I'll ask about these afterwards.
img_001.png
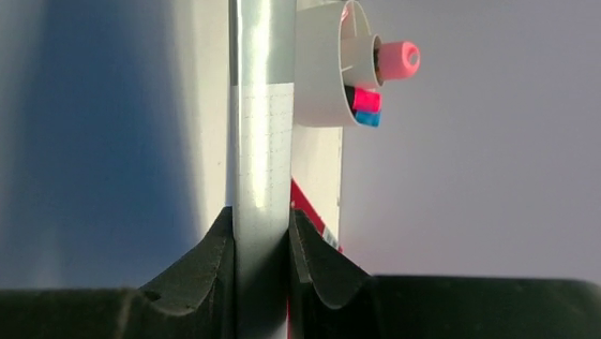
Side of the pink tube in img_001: right.
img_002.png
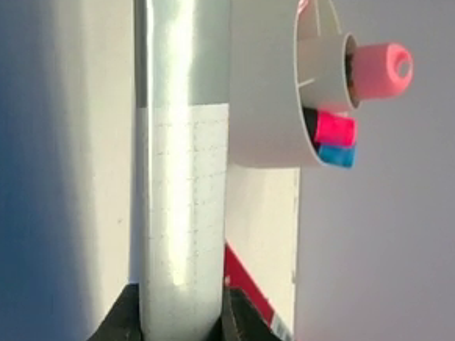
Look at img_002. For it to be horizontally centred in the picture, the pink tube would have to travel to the left.
